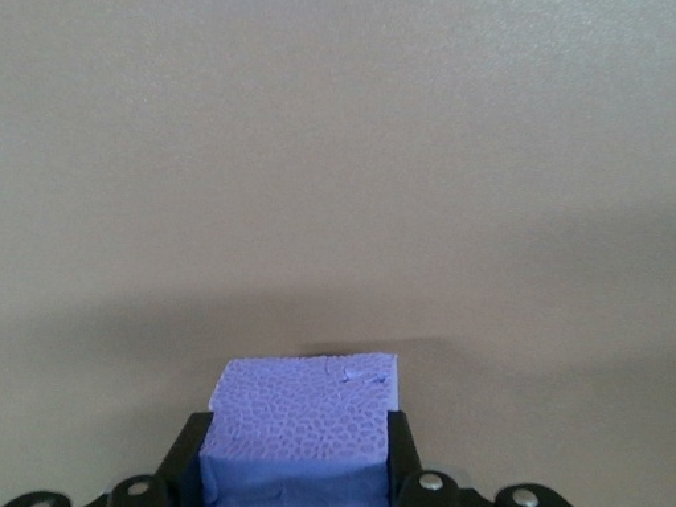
Camera distance of the purple block at (x=304, y=408) in cm? Roughly is fine. Leave out the unit.
Answer:
15
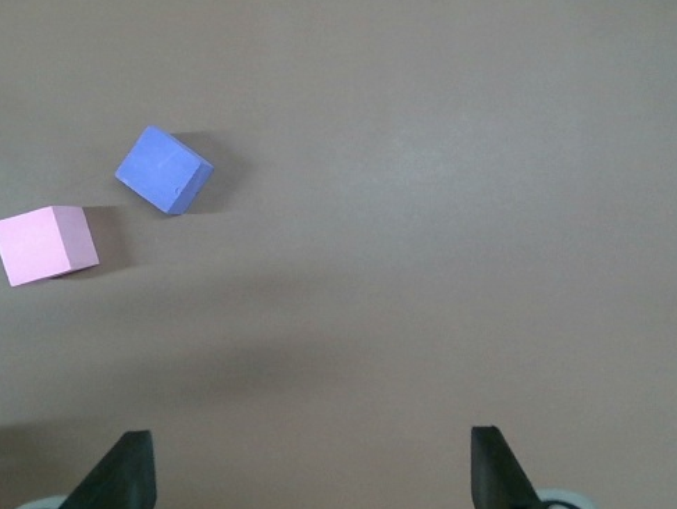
Camera distance of the purple block at (x=163, y=170) in cm? Roughly is fine. Leave out the unit.
Answer:
49
